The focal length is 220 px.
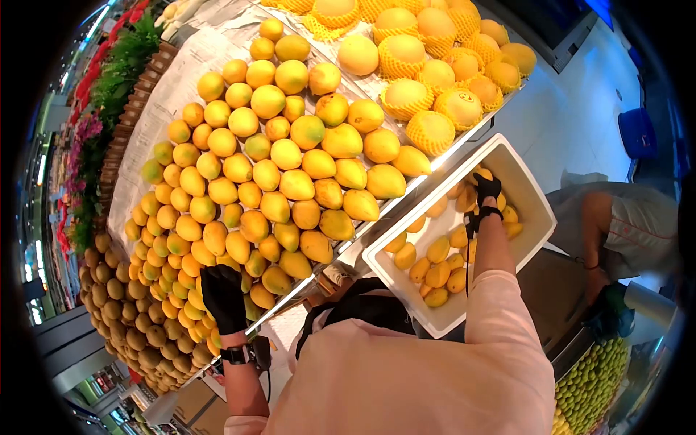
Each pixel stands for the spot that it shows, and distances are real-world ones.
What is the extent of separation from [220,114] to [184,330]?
753 mm

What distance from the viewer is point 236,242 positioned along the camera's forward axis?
462 millimetres

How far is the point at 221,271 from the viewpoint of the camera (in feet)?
1.155

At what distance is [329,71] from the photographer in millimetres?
334

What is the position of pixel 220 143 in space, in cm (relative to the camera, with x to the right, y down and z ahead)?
(-28.8, -17.7, 38.4)

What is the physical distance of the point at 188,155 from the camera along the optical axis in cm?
38.3

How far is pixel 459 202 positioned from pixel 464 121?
1.325ft

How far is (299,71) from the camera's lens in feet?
1.038

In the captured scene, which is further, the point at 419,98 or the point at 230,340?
the point at 419,98

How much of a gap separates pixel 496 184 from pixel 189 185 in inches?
33.31

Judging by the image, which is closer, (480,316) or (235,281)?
(480,316)

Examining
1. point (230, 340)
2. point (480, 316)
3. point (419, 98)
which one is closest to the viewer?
point (480, 316)

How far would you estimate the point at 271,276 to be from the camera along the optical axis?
49.3 centimetres

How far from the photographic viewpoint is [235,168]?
0.404 metres

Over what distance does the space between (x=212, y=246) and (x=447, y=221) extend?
2.483 ft

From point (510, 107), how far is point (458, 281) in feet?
4.329

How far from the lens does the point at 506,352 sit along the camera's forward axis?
0.175 m

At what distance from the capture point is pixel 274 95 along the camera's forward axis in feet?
1.125

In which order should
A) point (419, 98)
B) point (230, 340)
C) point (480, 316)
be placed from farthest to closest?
point (419, 98) > point (230, 340) > point (480, 316)

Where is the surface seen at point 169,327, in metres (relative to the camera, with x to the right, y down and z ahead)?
(-0.685, 0.364, 0.540)

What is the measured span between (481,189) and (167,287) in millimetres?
1017

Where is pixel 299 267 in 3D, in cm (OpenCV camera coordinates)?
(-12.8, 8.7, 48.2)

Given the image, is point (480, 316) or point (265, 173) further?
point (265, 173)
